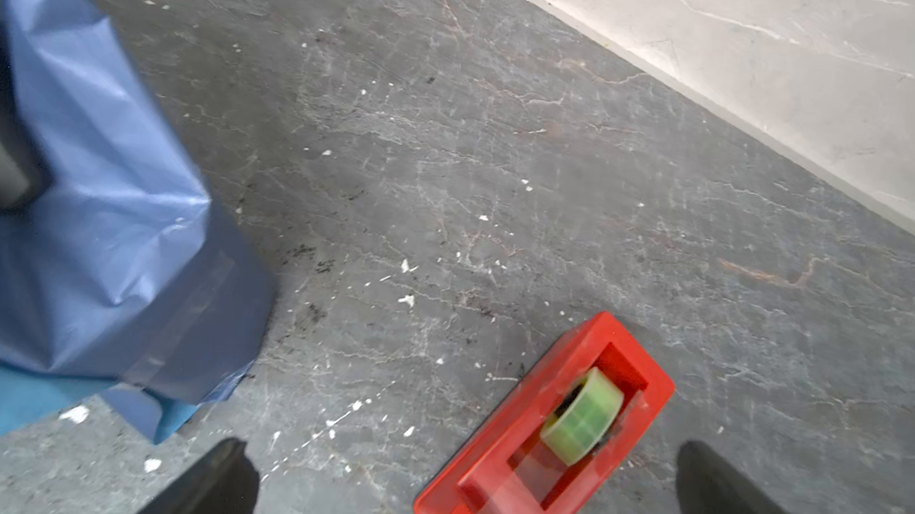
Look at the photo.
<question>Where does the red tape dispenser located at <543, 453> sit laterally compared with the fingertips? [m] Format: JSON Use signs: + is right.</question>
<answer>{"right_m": 0.038}</answer>
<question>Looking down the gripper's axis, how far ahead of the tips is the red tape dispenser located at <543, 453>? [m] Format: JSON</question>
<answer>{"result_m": 0.093}</answer>
